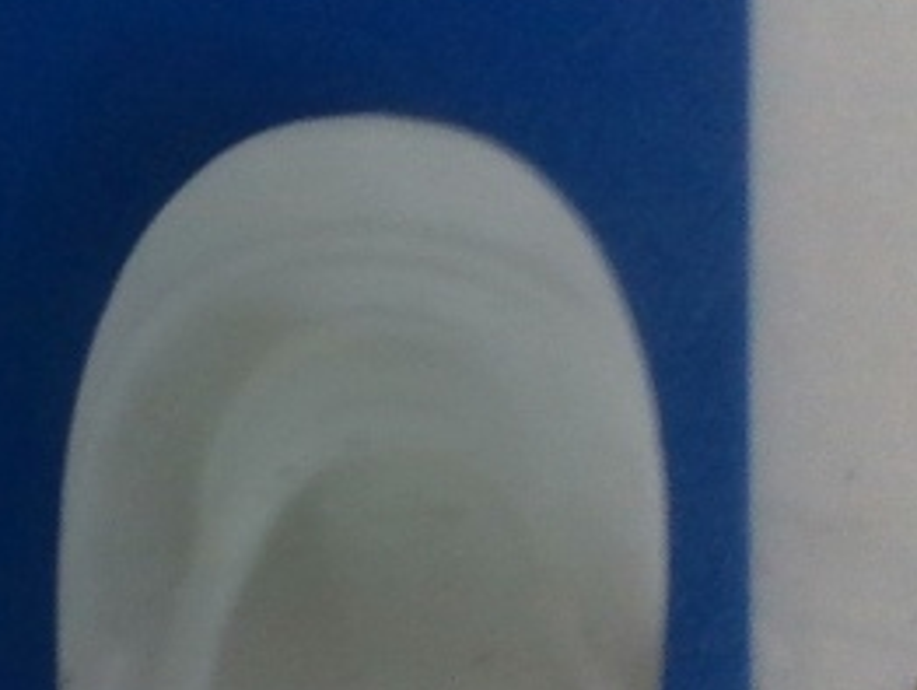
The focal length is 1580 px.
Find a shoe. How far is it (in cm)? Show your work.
Position in the image: (351, 642)
Edges: (57, 605), (663, 605)
Size in the image = 663 - 57 = 606 px
Physical size ~ 5.0 cm
Distance = focal length * physical size / size in the image = 1580 * 5.0 / 606 = 13.0 cm
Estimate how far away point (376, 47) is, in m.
0.120
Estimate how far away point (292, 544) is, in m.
0.125
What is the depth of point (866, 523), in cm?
12.9
